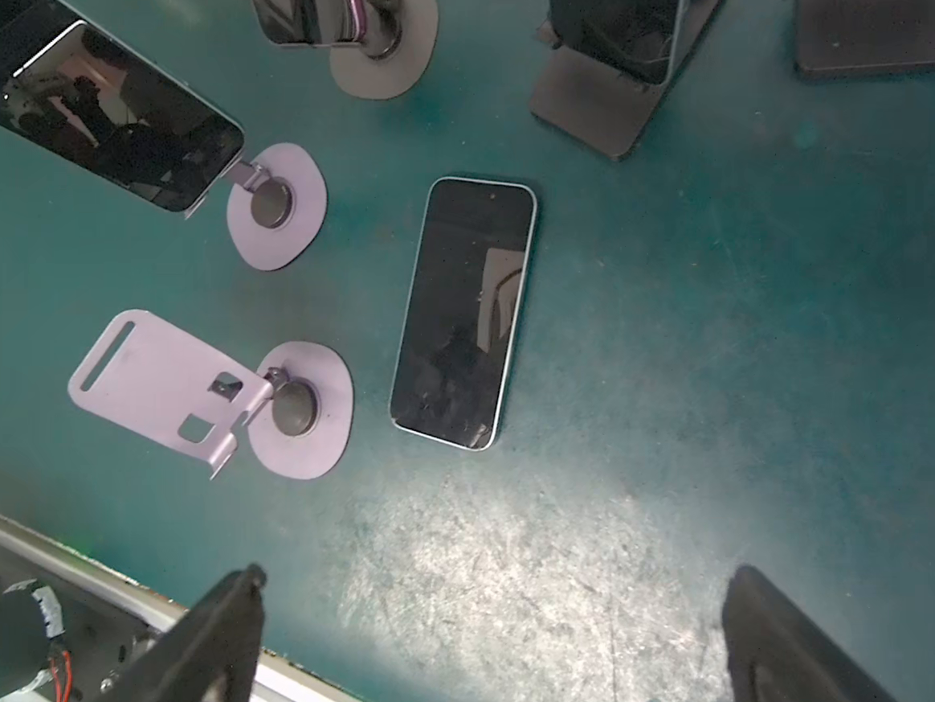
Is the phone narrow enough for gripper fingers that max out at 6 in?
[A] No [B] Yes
[B]
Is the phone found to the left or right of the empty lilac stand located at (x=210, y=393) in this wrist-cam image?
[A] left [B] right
[B]
